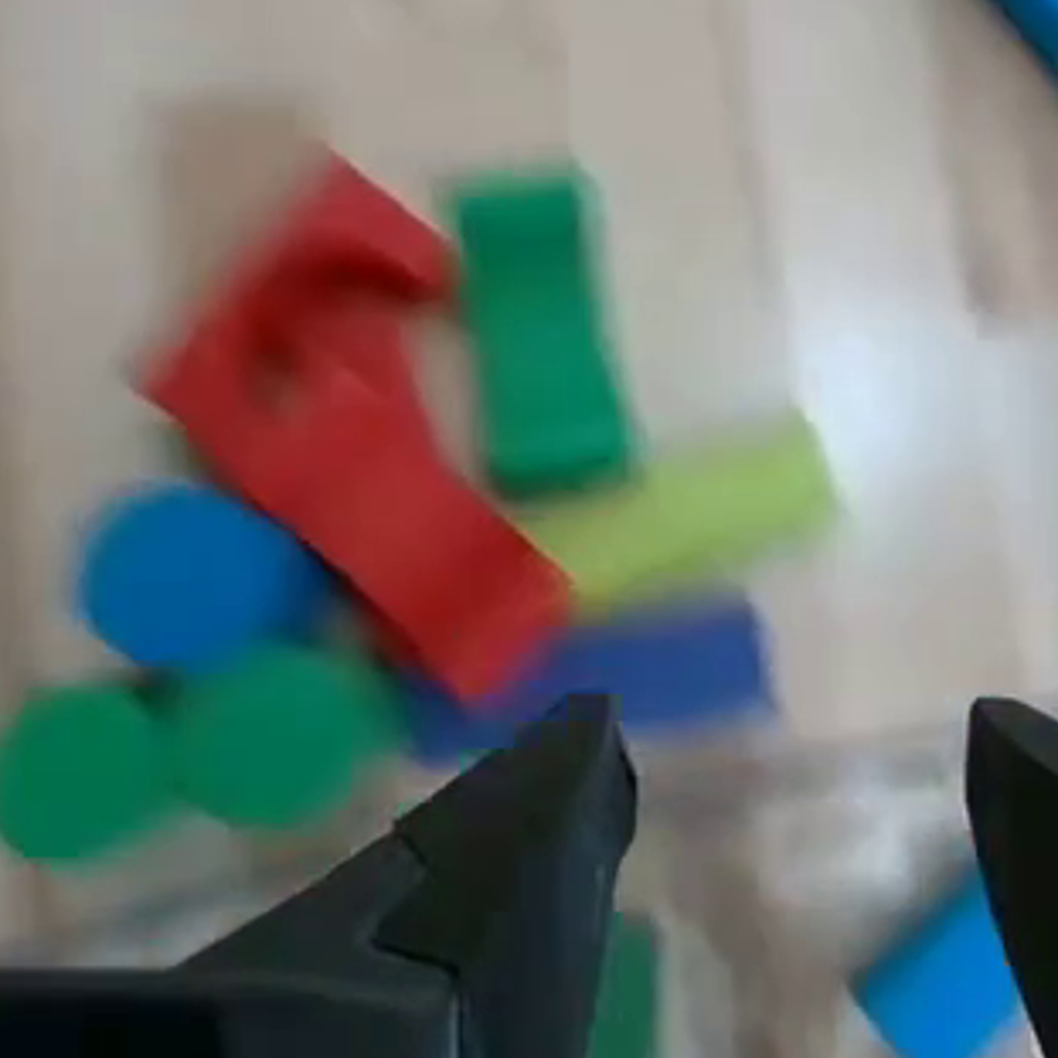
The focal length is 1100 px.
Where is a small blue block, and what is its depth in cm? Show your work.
Pixel: (205, 580)
Edge pixels: (79, 576), (321, 576)
Apparent size = 321 - 79 = 242 px
Physical size ~ 4.1 cm
Depth = focal length * physical size / apparent size = 1100 * 4.1 / 242 = 18.6 cm
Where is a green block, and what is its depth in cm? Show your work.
Pixel: (522, 216)
Edge pixels: (517, 175), (564, 491)
Apparent size = sqrt((564 - 517)**2 + (491 - 175)**2) = 319 px
Physical size ~ 6.3 cm
Depth = focal length * physical size / apparent size = 1100 * 6.3 / 319 = 21.7 cm
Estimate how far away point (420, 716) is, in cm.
22.3
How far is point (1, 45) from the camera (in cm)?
23.4
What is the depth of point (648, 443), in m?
0.244
